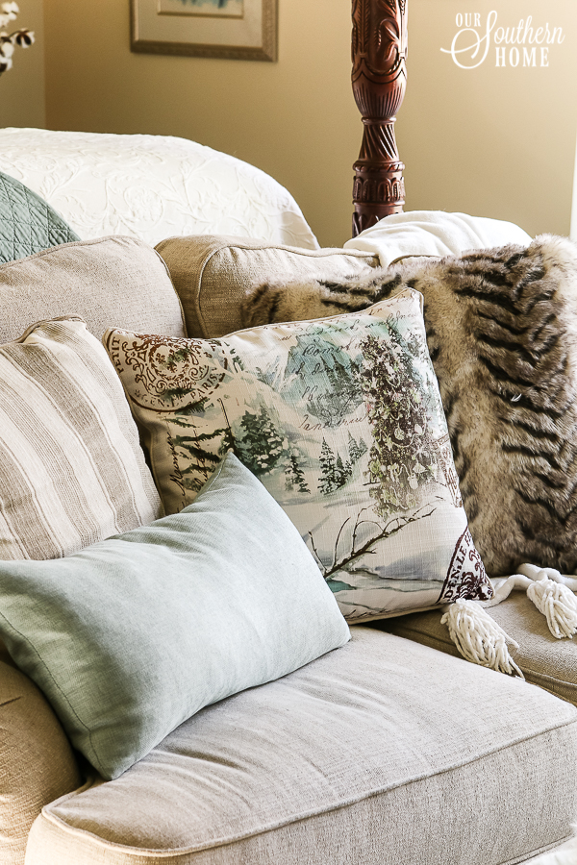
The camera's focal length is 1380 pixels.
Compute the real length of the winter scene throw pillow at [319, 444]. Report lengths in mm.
570 mm
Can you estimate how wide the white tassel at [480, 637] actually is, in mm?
57 mm
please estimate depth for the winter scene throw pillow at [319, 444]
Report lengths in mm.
1708 mm
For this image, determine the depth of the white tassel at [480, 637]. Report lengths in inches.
65.9 in
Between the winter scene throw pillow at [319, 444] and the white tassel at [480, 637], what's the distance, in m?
0.306 m
